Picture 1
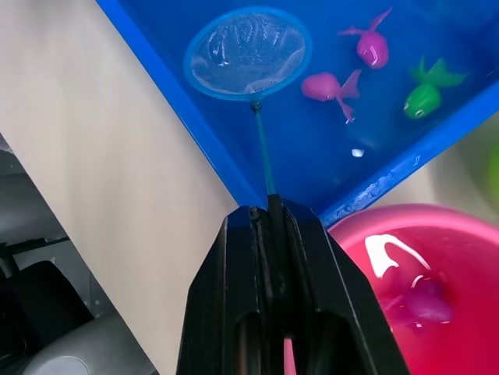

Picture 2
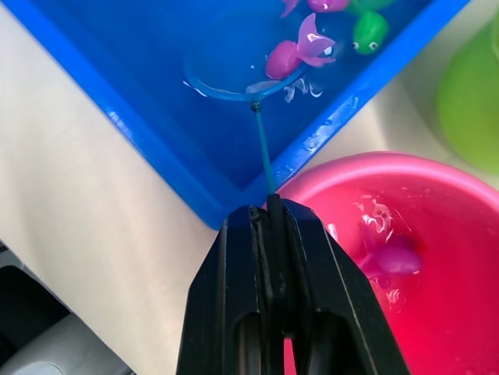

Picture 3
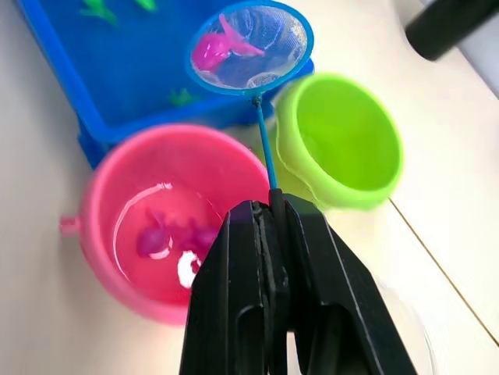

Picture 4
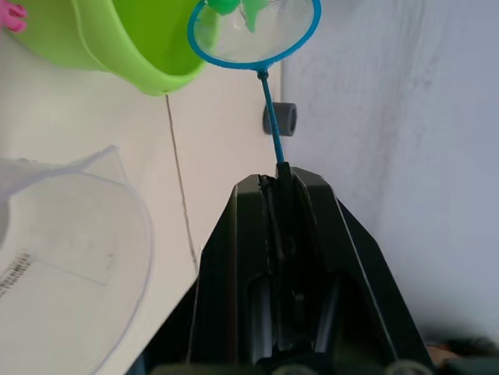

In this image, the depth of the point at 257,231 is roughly 6.5 centimetres.
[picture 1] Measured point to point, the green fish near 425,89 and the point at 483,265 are 10.4 centimetres apart.
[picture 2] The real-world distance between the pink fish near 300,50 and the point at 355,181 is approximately 9.0 centimetres.
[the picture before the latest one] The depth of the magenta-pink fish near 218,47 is 19.2 centimetres.
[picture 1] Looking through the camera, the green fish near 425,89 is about 18.3 centimetres away.
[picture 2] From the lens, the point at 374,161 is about 11.4 centimetres away.
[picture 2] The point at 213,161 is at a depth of 18.5 centimetres.
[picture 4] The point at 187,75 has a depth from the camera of 17.2 centimetres.
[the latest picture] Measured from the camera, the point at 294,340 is 6.7 centimetres away.
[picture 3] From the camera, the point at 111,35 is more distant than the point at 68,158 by 5.7 centimetres.
